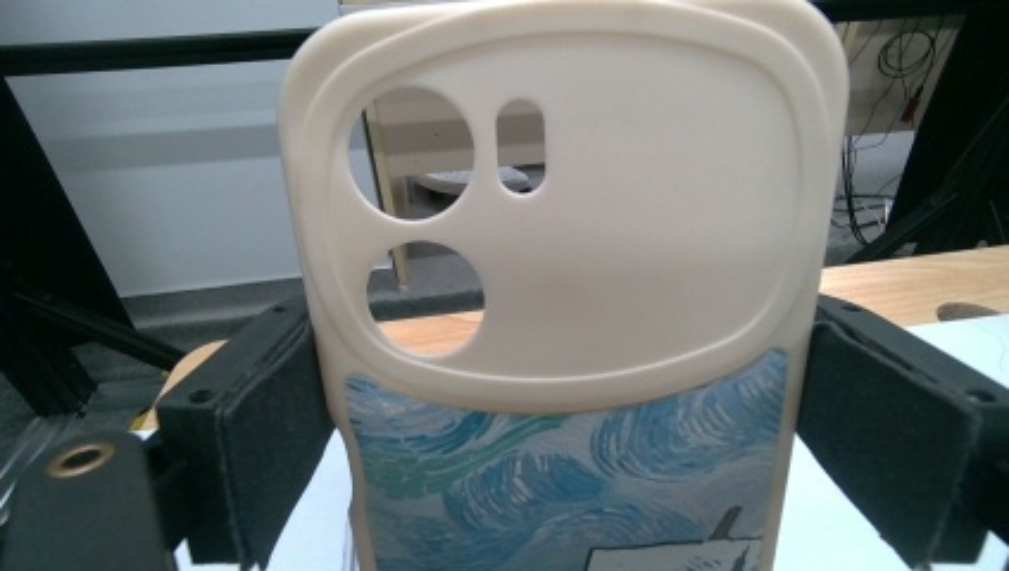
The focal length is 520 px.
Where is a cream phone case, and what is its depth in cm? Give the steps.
Position in the image: (569, 239)
Edge pixels: (305, 285), (817, 285)
Size in pixels = 817 − 305 = 512 px
Real size ≈ 7.5 cm
Distance from the camera = focal length × real size ÷ size in pixels = 520 × 7.5 ÷ 512 = 7.6 cm
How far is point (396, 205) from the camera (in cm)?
137.0
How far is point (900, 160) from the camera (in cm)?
154.9
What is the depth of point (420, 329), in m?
0.37
